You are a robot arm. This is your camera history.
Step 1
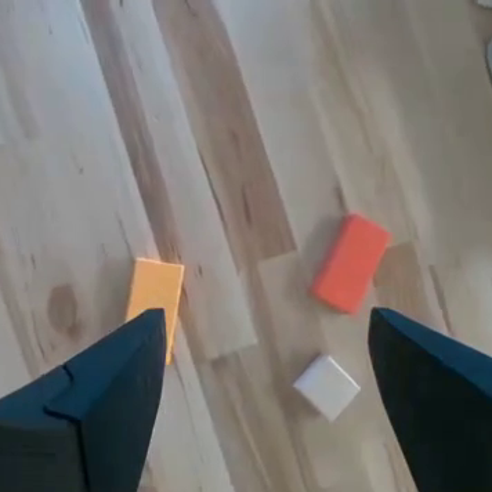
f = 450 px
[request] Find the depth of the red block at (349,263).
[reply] Approximately 0.290 m
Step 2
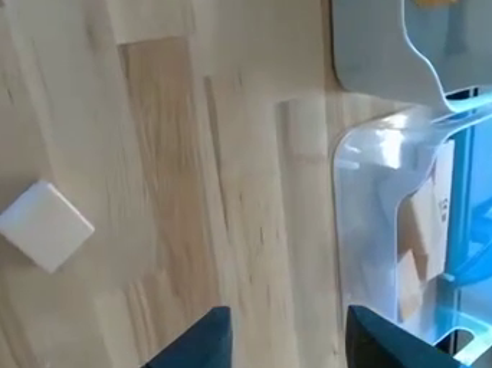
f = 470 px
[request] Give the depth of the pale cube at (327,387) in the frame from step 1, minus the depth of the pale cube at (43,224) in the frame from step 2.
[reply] 0.077 m
